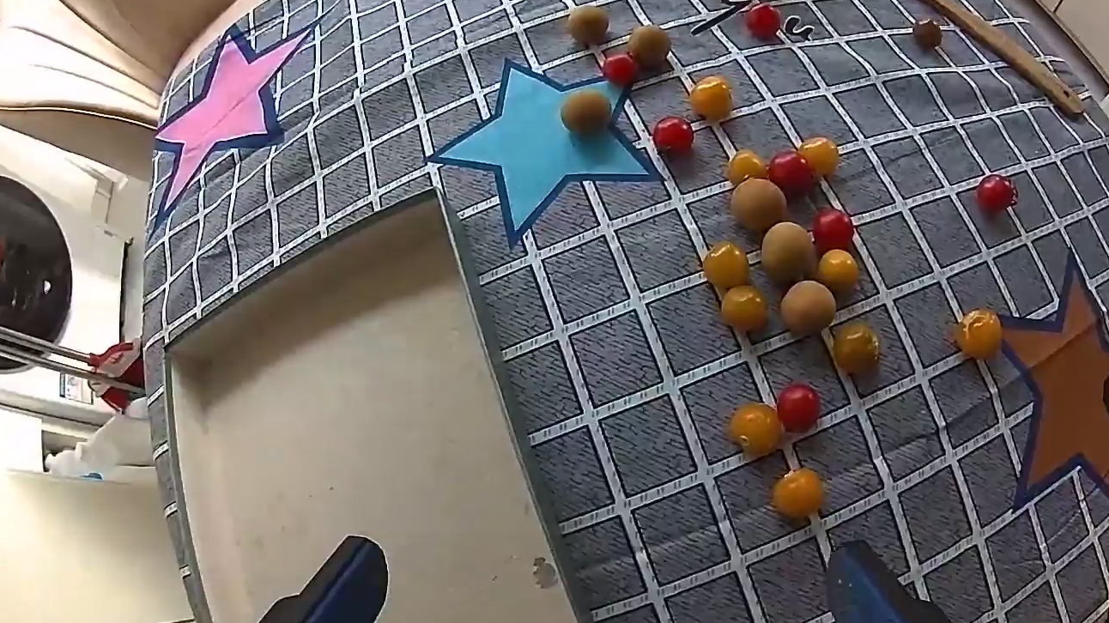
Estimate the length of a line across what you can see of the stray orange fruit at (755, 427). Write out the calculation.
Physical size: about 2.4 cm
Edges: (737, 408), (775, 447)
Size in the image = sqrt((775 - 737)^2 + (447 - 408)^2) = 54 px
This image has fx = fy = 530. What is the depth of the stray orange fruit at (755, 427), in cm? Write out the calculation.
Depth = focal length * physical size / size in the image = 530 * 2.4 / 54 = 23.6 cm
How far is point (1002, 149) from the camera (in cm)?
24.3
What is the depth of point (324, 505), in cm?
24.9
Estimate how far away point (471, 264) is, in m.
0.257
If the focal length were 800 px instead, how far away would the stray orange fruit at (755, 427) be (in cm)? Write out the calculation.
Depth = focal length * physical size / size in the image = 800 * 2.4 / 54 = 35.6 cm
